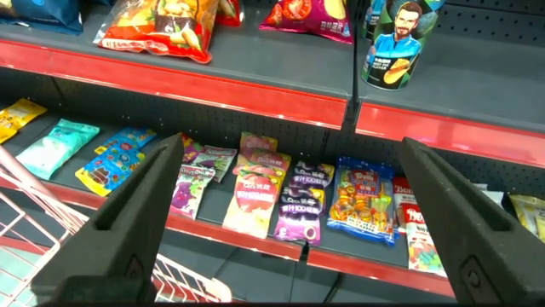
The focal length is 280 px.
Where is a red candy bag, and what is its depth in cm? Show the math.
Location: (163, 26)
Opposite edges: (113, 20), (211, 31)
Span in pixels = sqrt((211 - 113)^2 + (31 - 20)^2) = 99 px
Real span: about 15.3 cm
Distance from the camera = focal length * real span / span in pixels = 280 * 15.3 / 99 = 43.3 cm
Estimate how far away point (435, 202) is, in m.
0.099
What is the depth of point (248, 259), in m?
0.996
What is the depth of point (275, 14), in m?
0.488
